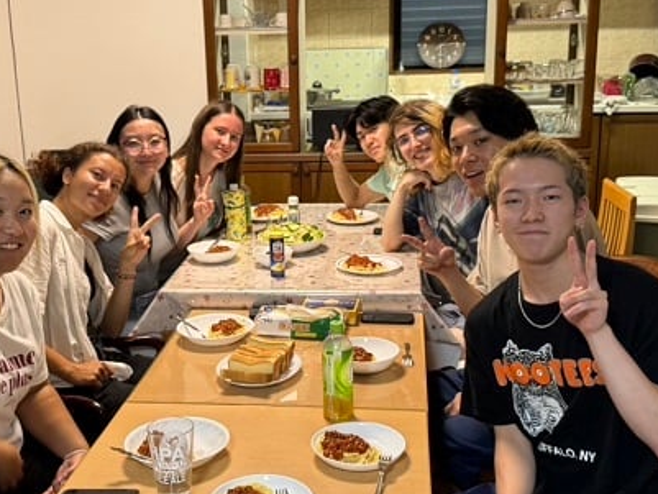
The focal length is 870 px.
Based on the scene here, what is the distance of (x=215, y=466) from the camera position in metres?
1.57

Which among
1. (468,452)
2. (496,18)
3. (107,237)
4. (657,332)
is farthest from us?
(496,18)

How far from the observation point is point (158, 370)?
2035 millimetres

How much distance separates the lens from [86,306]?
8.28 feet

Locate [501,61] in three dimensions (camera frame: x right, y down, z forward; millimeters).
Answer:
(864, -936, 4469)

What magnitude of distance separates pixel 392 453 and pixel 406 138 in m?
1.63

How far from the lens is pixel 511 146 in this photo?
176cm

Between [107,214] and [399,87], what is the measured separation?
2.78m

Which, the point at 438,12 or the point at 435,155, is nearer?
the point at 435,155

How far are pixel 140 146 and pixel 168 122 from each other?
5.31ft

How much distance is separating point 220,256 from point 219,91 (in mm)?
1961

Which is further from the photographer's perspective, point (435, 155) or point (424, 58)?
point (424, 58)

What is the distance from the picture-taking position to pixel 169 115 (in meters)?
4.60

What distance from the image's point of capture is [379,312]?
93.9 inches

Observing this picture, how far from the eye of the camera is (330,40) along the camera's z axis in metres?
5.24

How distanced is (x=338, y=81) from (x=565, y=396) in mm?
3748

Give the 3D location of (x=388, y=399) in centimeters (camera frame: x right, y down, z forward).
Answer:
(12, 32, 186)

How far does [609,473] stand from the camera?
5.28 ft

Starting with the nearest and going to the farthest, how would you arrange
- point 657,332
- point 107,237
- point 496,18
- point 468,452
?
1. point 657,332
2. point 468,452
3. point 107,237
4. point 496,18

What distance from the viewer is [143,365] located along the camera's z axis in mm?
2643

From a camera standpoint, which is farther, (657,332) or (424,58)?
(424,58)

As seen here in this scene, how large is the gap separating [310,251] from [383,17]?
2.66 metres

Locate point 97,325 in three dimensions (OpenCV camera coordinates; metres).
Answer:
(-0.75, 0.26, 2.77)
